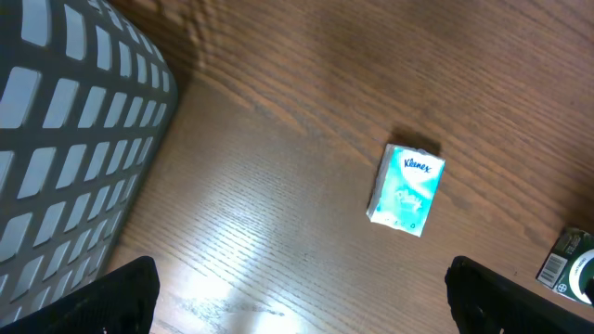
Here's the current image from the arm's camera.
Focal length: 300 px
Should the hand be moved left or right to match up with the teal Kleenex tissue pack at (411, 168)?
right
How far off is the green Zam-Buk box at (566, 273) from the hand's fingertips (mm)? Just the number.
324
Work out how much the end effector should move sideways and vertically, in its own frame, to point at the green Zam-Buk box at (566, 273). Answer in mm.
right 254, down 143
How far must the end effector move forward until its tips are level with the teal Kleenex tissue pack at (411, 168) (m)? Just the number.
0.174
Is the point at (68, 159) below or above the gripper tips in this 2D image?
above
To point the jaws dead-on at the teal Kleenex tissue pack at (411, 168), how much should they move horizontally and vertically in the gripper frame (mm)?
right 101, down 48
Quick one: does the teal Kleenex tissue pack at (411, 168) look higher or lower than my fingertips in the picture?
higher
